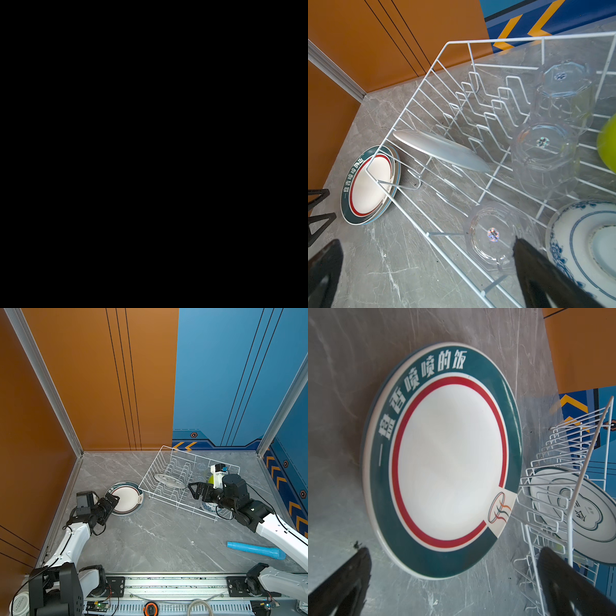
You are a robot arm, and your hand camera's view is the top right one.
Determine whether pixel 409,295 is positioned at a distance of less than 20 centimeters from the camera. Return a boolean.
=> false
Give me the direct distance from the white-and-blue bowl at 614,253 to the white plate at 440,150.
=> Around 19.1 centimeters, point to point.
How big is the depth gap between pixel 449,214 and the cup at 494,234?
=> Depth difference is 14.4 centimeters.
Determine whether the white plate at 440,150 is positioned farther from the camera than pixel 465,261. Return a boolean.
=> false
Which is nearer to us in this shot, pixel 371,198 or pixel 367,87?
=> Closer: pixel 371,198
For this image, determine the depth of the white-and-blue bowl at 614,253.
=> 19.6 centimeters, roughly.
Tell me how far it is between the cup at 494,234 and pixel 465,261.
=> Roughly 13.8 centimeters in a straight line.
